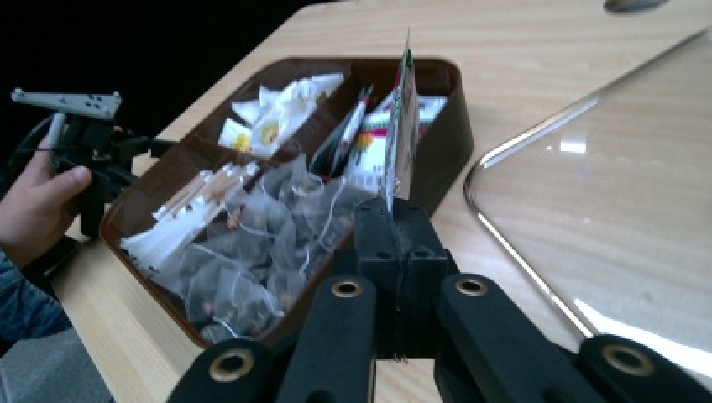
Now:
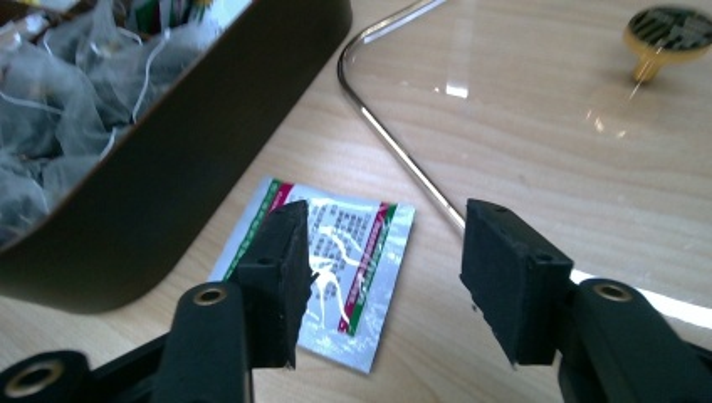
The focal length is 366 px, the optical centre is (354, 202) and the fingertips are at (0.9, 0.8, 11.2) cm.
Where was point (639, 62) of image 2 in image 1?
out of view
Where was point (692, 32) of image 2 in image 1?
out of view
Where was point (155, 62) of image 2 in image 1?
[337, 201]
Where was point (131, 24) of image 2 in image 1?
[312, 166]
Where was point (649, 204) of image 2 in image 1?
out of view
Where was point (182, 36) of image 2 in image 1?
[354, 180]
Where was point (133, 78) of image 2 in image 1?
[318, 211]
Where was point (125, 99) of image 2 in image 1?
[312, 225]
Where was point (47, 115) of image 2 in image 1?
[267, 239]
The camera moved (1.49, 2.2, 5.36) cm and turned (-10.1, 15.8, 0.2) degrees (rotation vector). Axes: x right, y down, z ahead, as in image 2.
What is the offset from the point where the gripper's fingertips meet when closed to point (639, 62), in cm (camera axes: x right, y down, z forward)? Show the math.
Match in image 1: out of view, so can't triangulate
Depth ≈ 17.5 cm
Right of the camera ≈ 13.8 cm
Down from the camera ≈ -6.8 cm
Offset = (right, down, depth) - fingertips = (13.8, -6.8, 17.5) - (0.9, 0.8, 11.2) = (12.9, -7.6, 6.3) cm
Between the fingers? no
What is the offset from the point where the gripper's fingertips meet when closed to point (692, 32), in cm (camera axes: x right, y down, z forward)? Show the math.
Match in image 1: out of view, so can't triangulate
Depth ≈ 15.7 cm
Right of the camera = (x - centre x) × depth / focal length = (692 - 354) × 15.7 / 366 = 14.5 cm
Down from the camera = (y - centre y) × depth / focal length = (32 - 202) × 15.7 / 366 = -7.3 cm
Offset = (right, down, depth) - fingertips = (14.5, -7.3, 15.7) - (0.9, 0.8, 11.2) = (13.6, -8.1, 4.5) cm
Between the fingers? no
